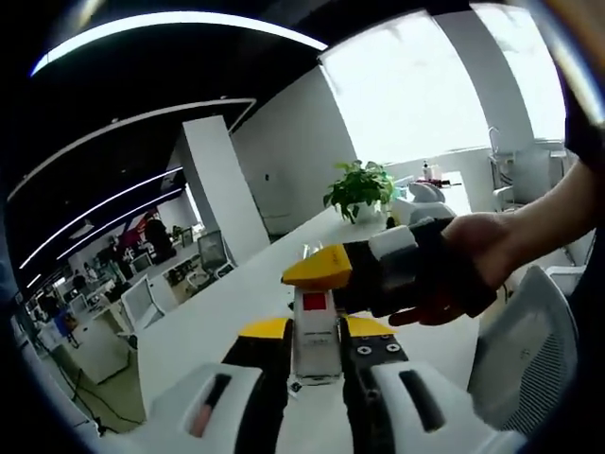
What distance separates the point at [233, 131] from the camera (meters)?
It's about 3.762 m away.
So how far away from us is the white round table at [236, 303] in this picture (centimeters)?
I'd say 74.3 cm.
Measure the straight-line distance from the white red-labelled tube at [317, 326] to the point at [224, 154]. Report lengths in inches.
Estimated: 125.9 in.
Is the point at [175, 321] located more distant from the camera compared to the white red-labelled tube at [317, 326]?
Yep
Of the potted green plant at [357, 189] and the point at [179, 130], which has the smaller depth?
The nearer one is the potted green plant at [357, 189].
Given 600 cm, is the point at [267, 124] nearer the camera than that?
Yep
